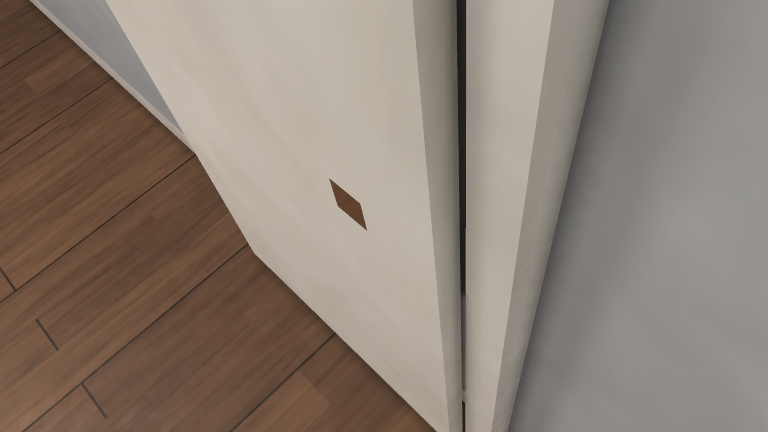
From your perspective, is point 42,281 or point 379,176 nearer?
point 379,176

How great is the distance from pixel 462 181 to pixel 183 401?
143.5 centimetres

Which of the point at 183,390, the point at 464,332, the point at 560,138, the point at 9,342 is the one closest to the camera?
the point at 560,138

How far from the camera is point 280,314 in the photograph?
2.096 metres

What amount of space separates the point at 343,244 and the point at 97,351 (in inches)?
52.36

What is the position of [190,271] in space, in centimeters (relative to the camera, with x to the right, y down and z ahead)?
(-67.6, 19.4, 222.0)

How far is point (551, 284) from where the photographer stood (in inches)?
36.34

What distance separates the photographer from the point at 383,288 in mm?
1169

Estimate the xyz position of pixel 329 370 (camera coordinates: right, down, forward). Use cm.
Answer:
(-17.0, 48.1, 197.7)

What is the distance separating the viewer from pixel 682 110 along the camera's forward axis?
0.525m

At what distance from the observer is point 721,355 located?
0.721 metres

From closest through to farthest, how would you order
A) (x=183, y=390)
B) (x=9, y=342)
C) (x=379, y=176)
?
(x=379, y=176) → (x=183, y=390) → (x=9, y=342)

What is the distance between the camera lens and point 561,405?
124.6 centimetres

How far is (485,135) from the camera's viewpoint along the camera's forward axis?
62.3cm

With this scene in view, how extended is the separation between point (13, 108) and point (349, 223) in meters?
2.347

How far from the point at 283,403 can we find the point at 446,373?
2.734ft

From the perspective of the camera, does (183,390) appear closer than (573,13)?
No

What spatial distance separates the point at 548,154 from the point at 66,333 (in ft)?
6.604

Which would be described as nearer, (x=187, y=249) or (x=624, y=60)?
(x=624, y=60)

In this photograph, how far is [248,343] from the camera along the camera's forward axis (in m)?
2.054

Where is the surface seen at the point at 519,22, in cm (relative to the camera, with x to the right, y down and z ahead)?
(10.2, -14.6, 47.8)

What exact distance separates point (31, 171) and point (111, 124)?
0.358m

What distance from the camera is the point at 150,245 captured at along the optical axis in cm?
229.6
